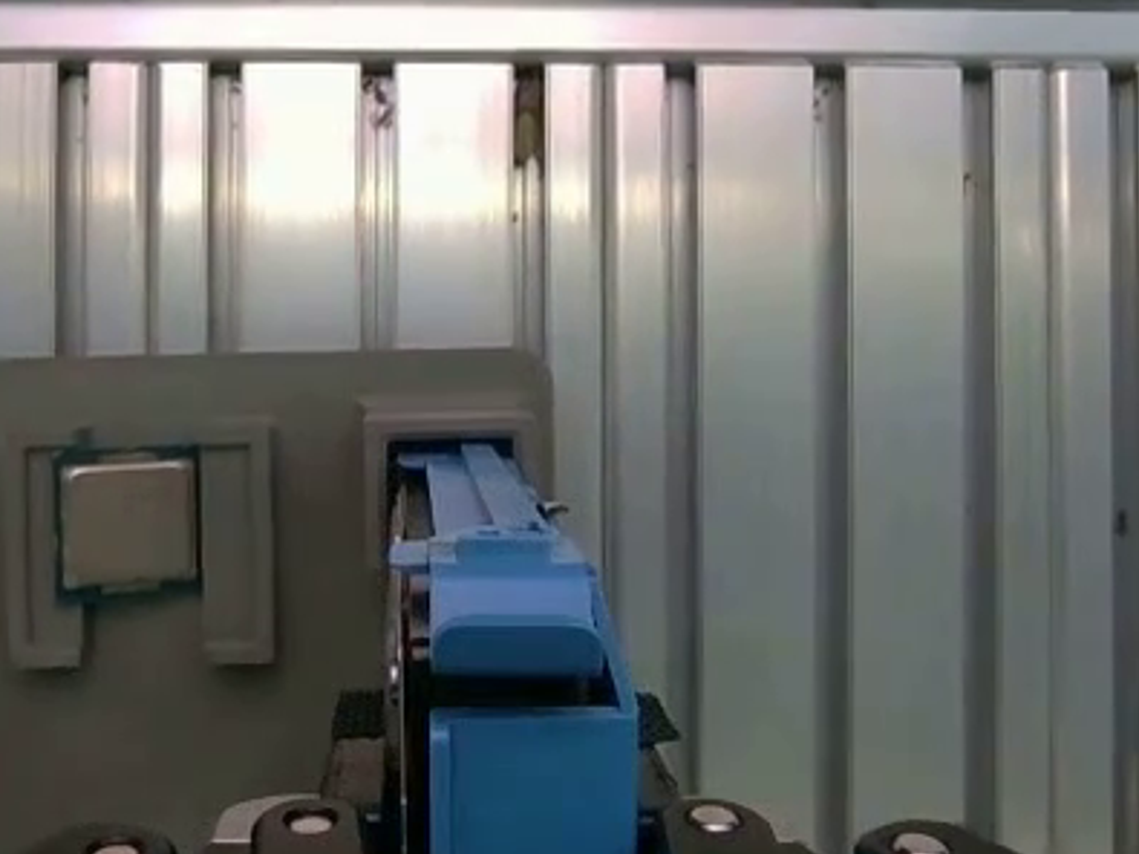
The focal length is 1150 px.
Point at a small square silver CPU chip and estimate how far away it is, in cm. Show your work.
Location: (125, 509)
Opposite edges: (58, 525), (193, 521)
Apparent span = √((193 − 58)² + (525 − 521)²) = 135 px
Real span ≈ 3.3 cm
Distance = focal length × real span ÷ apparent span = 1150 × 3.3 ÷ 135 = 28.1 cm
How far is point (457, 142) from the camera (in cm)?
30.4
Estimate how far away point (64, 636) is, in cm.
28.2
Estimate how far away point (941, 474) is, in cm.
30.4
